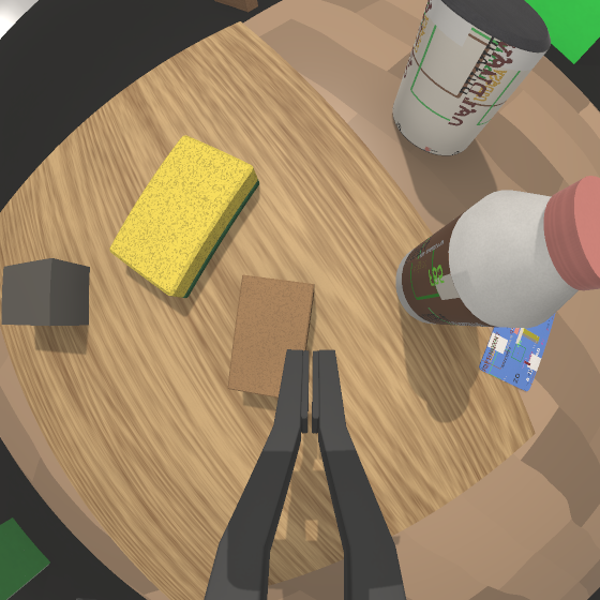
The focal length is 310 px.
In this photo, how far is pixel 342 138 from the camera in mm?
200

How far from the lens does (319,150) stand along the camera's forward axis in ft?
0.66

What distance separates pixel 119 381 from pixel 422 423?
219mm

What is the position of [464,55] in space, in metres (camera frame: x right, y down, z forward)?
(0.078, -0.116, 0.099)

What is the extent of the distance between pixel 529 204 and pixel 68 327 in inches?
11.68

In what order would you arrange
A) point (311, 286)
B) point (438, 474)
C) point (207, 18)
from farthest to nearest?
point (207, 18) → point (438, 474) → point (311, 286)

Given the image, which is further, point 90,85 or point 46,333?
point 90,85

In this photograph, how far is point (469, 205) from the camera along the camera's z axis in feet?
0.63

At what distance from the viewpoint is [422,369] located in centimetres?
18.8

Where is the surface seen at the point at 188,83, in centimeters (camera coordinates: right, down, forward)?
(-9.7, -18.8, 21.0)

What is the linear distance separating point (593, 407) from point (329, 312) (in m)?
0.26

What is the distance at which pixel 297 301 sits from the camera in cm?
16.0

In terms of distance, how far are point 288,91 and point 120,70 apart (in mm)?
1607

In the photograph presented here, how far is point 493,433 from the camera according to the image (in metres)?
0.18

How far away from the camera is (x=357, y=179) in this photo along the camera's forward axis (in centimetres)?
19.7

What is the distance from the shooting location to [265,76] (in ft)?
0.68

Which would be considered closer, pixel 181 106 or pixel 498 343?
pixel 498 343
